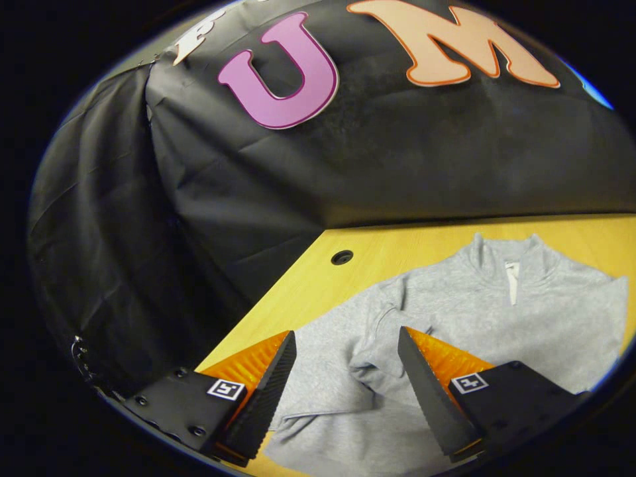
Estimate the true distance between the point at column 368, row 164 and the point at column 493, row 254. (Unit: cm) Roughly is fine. 31 centimetres
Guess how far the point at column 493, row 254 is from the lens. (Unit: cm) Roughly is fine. It's about 27 centimetres away.
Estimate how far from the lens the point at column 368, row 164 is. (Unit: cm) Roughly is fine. The depth is 40 centimetres.
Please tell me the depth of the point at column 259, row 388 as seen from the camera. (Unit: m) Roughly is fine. 0.07 metres from the camera.
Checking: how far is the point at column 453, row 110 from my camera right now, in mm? The depth is 248 millimetres.
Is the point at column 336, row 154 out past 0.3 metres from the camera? Yes.
